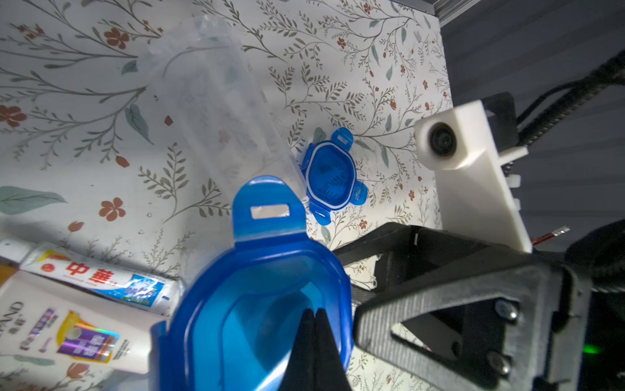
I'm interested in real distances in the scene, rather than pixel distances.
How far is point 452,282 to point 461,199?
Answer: 5.7 centimeters.
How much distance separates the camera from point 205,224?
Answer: 20.9 centimeters.
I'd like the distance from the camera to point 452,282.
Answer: 8.4 centimeters.
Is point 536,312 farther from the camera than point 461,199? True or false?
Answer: False.
